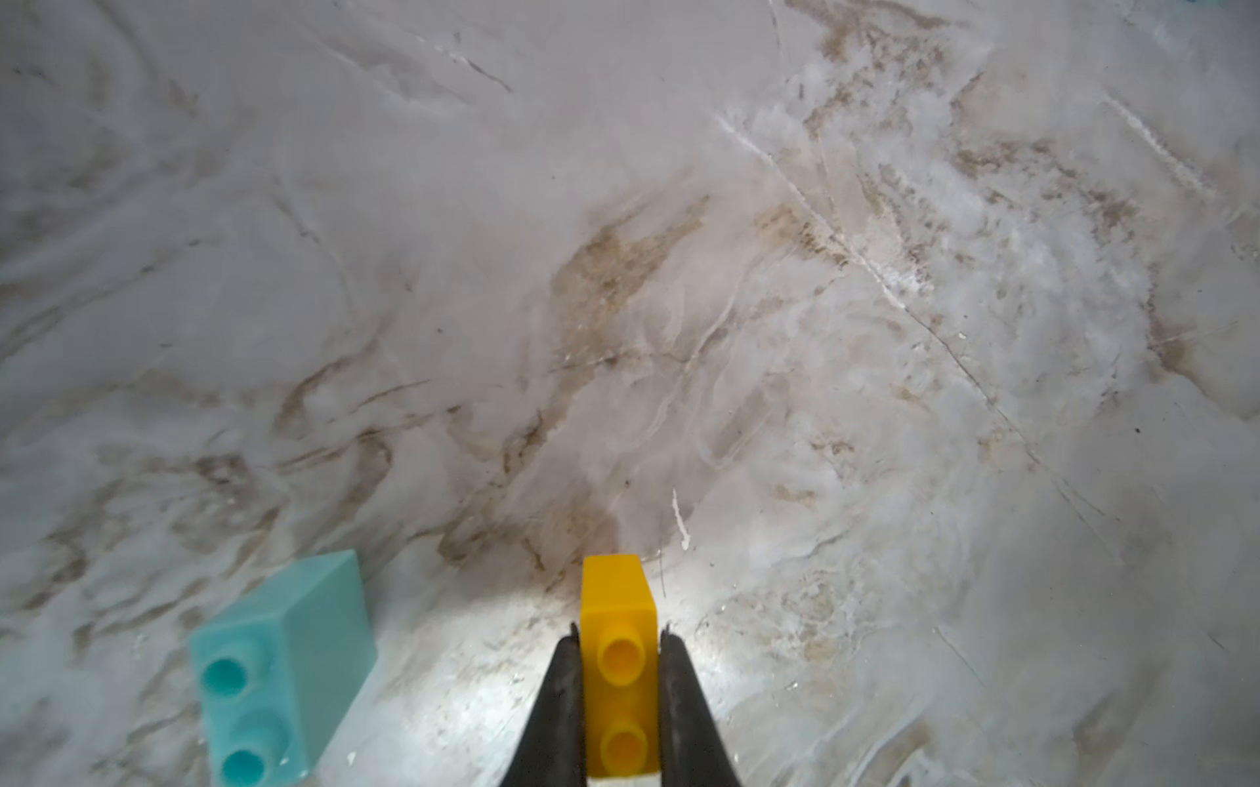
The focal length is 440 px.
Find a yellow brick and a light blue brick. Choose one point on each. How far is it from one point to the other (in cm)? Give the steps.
Yellow brick: pixel (619, 608), depth ≈ 8.5 cm
Light blue brick: pixel (282, 654), depth ≈ 8.5 cm
Difference across the image ≈ 6.5 cm
Depth difference = 8.5 - 8.5 = 0.0 cm
Total distance = sqrt(difference across the image^2 + depth difference^2) = sqrt(6.5^2 + 0.0^2) = 6.5 cm
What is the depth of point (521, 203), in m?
0.13
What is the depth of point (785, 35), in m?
0.14
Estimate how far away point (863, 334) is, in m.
0.15
